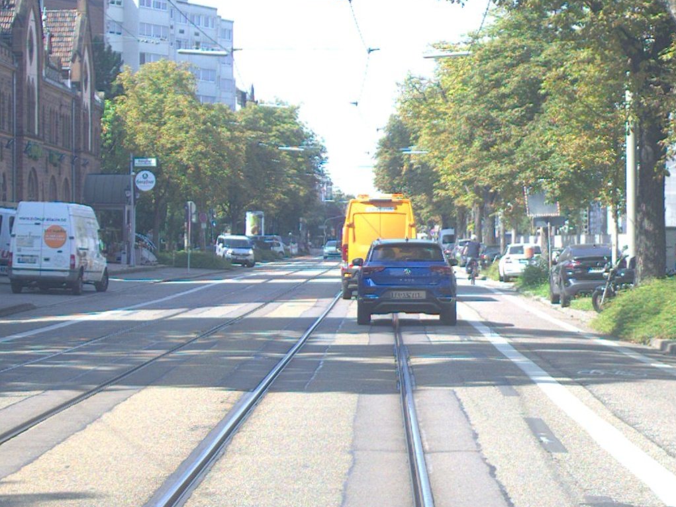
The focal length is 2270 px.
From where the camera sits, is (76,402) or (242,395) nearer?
(76,402)

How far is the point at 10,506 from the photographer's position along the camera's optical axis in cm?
1244

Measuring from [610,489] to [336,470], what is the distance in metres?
1.92

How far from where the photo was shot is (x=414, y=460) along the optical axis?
1538cm

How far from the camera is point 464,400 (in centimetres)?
2076

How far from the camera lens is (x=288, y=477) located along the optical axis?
1424cm

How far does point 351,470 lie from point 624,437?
3280 millimetres

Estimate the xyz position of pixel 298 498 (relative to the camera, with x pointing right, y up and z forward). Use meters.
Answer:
(-0.23, -1.40, 13.03)

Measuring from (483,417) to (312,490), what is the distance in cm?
590

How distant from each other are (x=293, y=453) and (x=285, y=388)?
7.24 meters

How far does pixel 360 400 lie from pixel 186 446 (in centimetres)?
471

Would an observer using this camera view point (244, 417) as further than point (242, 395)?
No

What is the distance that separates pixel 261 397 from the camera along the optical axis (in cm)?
2153

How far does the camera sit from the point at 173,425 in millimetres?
17957

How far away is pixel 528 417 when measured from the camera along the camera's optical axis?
1917 centimetres

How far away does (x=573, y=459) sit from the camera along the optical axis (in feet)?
52.0

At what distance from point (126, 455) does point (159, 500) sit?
2.66m

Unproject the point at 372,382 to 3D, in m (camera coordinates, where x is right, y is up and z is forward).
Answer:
(0.36, -1.34, 23.70)

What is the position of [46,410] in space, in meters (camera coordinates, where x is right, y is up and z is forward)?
(-2.47, -1.33, 19.30)

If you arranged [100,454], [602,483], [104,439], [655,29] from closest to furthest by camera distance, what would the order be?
[602,483] < [100,454] < [104,439] < [655,29]

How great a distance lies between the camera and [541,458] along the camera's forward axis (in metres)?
15.5

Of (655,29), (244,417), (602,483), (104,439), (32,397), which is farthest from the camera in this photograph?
(655,29)
